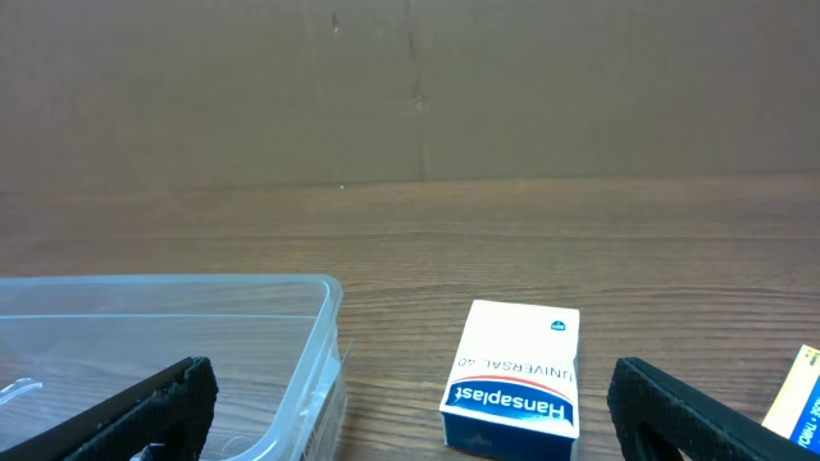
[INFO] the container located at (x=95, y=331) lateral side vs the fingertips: Left
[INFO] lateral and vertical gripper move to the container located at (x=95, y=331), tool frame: 24cm left and 13cm down
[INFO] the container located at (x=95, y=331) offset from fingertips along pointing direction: 18cm
